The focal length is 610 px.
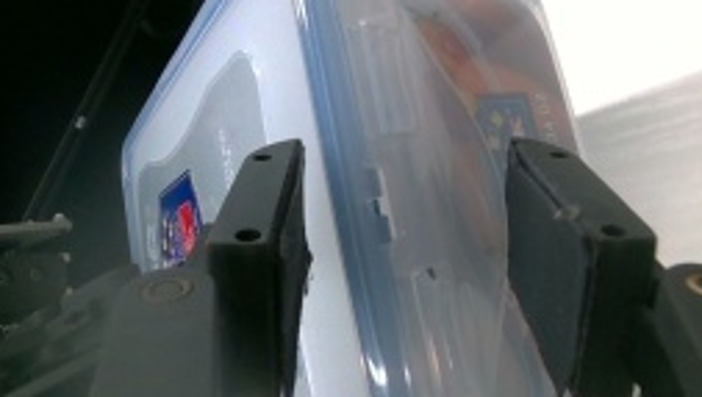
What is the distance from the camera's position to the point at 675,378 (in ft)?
0.210

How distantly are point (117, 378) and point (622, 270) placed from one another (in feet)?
0.188

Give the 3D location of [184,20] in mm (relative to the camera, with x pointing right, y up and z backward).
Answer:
(-417, 445, -1481)

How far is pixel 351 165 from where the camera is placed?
90 millimetres

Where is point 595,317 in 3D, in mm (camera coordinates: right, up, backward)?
(31, -15, -76)

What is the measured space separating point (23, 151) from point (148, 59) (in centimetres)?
35.2

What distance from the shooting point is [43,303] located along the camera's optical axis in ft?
1.077

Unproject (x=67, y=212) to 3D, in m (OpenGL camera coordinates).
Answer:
(-0.586, -0.028, -1.254)

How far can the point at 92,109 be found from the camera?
4.279 ft

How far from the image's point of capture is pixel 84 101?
51.04 inches

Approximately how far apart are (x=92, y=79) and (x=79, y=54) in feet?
0.217

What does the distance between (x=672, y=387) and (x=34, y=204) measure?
1.331m

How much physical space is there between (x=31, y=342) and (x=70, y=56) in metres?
1.233

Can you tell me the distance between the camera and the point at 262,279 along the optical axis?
7.4 cm

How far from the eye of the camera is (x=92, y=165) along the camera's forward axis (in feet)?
4.252

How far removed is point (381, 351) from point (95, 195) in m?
1.319

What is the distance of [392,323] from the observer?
90mm

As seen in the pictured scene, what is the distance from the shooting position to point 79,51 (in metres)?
1.329
